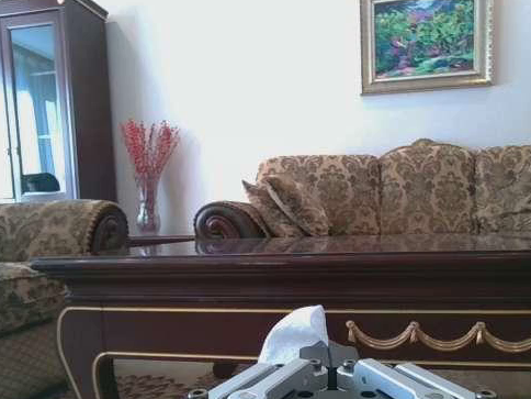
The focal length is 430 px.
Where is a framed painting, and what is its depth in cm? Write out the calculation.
Location: (426, 36)
Endpoints: (361, 41), (492, 41)
Size in pixels = 492 - 361 = 131 px
Physical size ≈ 78.8 cm
Depth = focal length · physical size / size in pixels = 430 · 78.8 / 131 = 258.7 cm
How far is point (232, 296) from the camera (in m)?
0.806
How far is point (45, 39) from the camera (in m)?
2.715
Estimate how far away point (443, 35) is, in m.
2.632
